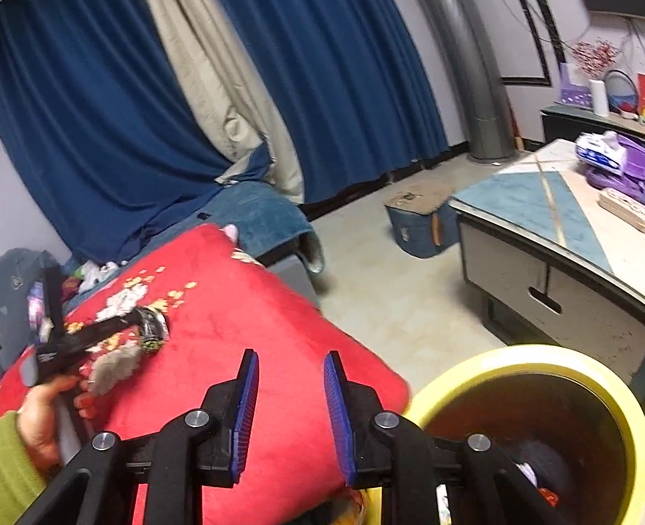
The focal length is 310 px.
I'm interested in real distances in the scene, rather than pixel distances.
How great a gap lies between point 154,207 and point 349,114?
131.0 centimetres

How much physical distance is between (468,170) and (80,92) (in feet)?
8.298

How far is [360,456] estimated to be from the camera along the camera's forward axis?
0.215 feet

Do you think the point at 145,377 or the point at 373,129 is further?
the point at 373,129

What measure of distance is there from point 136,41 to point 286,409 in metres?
2.005

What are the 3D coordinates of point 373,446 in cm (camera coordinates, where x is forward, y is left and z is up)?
(6.9, -1.4, -4.7)

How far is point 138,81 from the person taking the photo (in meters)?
1.300

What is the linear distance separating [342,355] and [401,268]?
1.084 meters

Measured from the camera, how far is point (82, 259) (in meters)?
1.459

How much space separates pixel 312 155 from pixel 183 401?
1.776 meters

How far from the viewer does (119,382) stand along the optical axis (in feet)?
1.083

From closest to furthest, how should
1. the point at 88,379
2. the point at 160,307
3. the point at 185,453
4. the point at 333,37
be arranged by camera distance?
the point at 185,453, the point at 88,379, the point at 160,307, the point at 333,37

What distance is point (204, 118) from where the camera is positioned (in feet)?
4.838

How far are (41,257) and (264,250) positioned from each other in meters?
1.635

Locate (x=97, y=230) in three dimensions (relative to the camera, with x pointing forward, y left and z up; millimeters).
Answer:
(1400, 1248, 205)

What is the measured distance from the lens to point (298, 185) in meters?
1.924

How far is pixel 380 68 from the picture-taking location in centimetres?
174.7

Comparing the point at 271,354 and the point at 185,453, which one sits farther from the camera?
the point at 271,354

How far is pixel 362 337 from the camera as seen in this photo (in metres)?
1.072

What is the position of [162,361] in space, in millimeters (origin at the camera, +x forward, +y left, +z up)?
(345, 203, -125)

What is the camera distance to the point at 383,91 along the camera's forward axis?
1.808 m

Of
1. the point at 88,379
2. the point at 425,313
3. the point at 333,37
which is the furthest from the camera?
the point at 333,37
